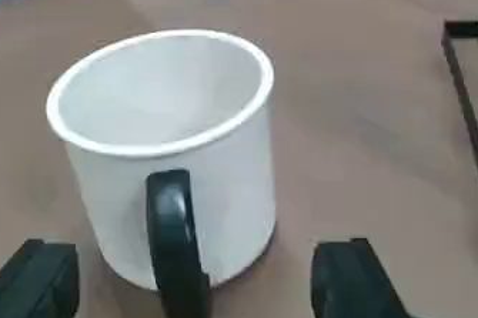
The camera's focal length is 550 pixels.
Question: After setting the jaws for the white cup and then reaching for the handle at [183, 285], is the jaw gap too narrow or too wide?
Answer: too wide

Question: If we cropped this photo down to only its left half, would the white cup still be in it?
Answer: yes

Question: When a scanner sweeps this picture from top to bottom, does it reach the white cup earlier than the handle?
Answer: yes

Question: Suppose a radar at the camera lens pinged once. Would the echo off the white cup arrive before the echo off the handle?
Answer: no

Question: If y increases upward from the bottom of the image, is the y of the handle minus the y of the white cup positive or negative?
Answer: negative

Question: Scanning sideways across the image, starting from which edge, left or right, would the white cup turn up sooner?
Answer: left

